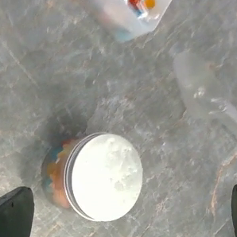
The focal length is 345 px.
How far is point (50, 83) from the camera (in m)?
0.359
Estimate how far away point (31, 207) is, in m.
0.146
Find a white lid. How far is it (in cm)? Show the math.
Location: (106, 177)
Edge pixels: (106, 134), (106, 220)
Size in pixels = 220 - 134 = 86 px
Physical size ≈ 8.1 cm
Depth = focal length · physical size / size in pixels = 345 · 8.1 / 86 = 32.5 cm
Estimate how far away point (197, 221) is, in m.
0.498
